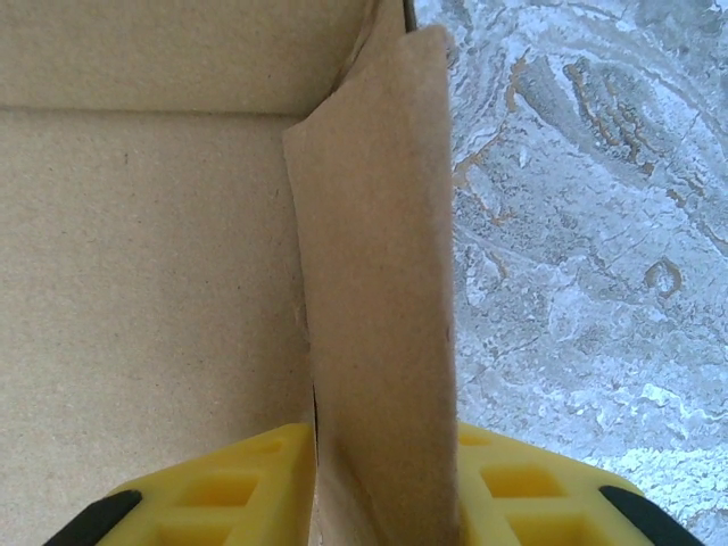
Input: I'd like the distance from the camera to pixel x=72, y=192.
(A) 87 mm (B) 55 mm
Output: (A)
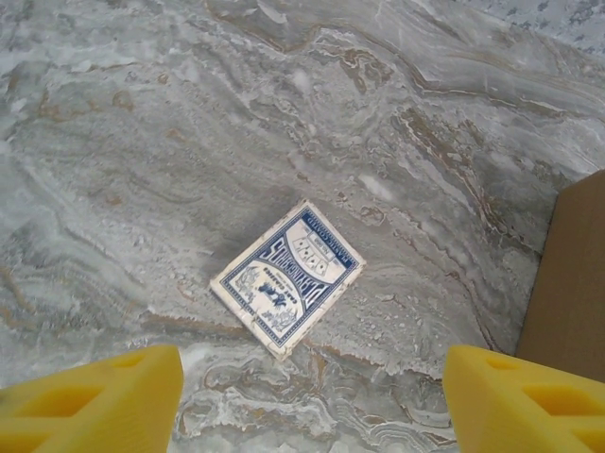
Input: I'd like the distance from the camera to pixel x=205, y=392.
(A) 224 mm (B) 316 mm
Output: (A)
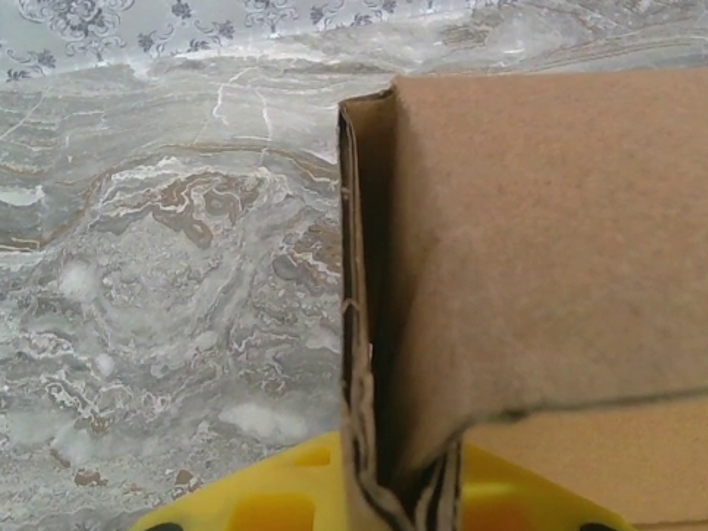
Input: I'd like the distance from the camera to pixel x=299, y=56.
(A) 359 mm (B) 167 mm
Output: (A)
